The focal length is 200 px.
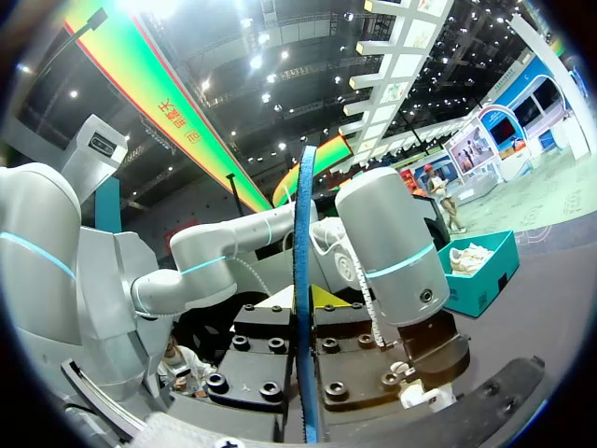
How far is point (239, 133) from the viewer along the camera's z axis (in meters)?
6.055

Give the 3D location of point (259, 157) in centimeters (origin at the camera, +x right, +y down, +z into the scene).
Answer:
(-158.0, -222.7, 729.6)

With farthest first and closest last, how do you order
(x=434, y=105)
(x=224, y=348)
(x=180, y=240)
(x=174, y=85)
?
1. (x=434, y=105)
2. (x=174, y=85)
3. (x=224, y=348)
4. (x=180, y=240)

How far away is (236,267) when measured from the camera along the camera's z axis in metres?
2.566

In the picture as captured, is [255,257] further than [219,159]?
No

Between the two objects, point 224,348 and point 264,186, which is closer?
point 224,348

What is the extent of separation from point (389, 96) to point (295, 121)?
3.657 meters

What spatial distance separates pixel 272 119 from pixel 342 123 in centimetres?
279.7

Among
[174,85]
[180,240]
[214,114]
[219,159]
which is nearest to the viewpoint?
[180,240]

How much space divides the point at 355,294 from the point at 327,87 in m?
6.082

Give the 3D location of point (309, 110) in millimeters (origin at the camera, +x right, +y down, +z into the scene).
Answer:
(286, -3546, 6064)

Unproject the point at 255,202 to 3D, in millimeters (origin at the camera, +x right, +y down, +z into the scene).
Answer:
(-1890, -540, 8038)

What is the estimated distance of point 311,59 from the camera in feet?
14.493

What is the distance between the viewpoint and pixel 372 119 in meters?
6.702

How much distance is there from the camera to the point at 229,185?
7.033 meters

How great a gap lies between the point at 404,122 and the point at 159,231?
11505mm

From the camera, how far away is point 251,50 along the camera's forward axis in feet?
12.287

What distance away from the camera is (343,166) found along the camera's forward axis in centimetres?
772.2

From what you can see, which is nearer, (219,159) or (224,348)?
(224,348)

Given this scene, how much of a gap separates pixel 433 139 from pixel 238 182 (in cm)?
873.0

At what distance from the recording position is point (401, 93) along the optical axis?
569.1cm

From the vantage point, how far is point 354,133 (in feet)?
24.167

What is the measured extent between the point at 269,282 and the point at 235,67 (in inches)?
207.34
